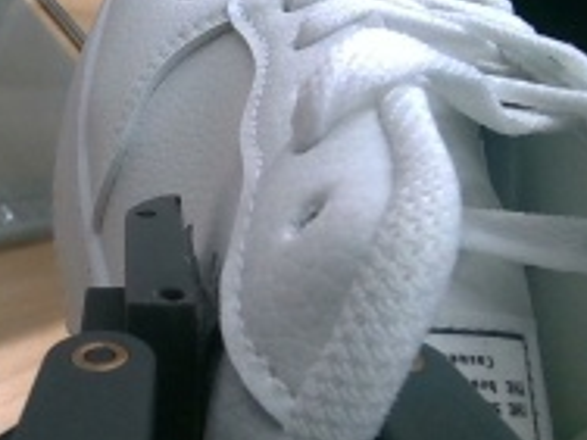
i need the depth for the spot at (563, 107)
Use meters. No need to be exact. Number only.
0.12

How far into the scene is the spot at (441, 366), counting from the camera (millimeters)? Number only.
80

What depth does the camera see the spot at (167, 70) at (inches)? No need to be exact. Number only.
6

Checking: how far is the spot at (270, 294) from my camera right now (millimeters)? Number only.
82

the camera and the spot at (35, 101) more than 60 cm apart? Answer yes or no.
No.

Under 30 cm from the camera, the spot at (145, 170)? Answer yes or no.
Yes.

